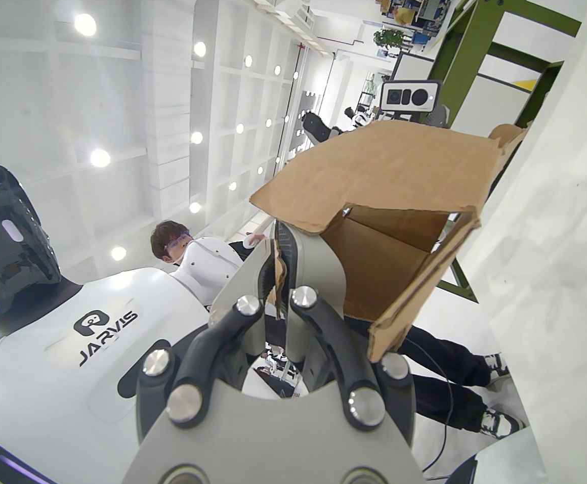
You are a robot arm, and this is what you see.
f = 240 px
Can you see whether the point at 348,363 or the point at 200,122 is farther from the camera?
point at 200,122
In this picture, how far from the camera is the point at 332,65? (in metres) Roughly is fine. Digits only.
6.3
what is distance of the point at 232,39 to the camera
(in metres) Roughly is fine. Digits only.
5.3
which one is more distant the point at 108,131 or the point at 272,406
point at 108,131
